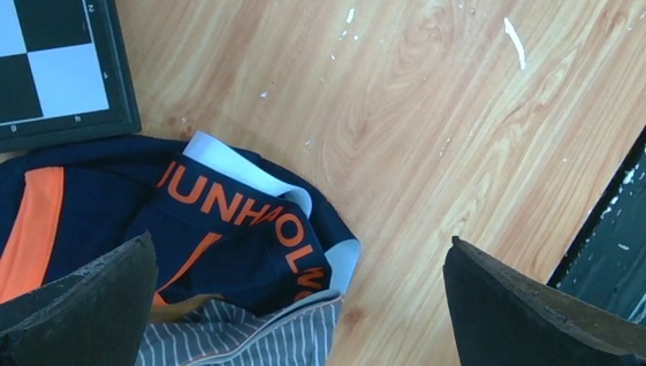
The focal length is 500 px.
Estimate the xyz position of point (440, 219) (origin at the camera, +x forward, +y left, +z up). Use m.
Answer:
(0.337, -0.078, -0.024)

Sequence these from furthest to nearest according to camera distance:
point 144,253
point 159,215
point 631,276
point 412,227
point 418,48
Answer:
point 631,276
point 412,227
point 418,48
point 159,215
point 144,253

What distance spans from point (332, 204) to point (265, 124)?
6.7 cm

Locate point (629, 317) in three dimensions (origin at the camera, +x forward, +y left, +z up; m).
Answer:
(0.368, -0.224, -0.098)

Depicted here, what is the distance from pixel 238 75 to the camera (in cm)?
30.0

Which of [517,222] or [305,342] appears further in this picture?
[517,222]

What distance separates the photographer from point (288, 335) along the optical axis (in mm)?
314

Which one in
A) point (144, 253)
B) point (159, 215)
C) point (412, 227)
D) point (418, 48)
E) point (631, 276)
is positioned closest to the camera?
point (144, 253)

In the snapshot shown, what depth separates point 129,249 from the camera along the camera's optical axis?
124mm

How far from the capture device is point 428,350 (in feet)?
1.174

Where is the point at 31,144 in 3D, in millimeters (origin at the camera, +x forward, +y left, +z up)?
(271, 163, 22)

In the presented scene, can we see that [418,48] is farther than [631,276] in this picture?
No

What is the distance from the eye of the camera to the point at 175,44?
0.291 meters

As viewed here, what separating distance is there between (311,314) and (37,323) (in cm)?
24.3

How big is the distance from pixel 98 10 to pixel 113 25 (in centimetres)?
1.1

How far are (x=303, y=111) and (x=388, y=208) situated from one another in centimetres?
8.6

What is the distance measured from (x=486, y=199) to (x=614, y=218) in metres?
0.097

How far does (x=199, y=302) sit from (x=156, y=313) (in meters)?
0.029

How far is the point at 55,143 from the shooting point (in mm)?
273

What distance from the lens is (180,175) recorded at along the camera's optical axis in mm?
250

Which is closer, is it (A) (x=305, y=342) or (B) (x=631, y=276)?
(A) (x=305, y=342)

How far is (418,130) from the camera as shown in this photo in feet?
1.057

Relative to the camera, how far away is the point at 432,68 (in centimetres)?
31.5
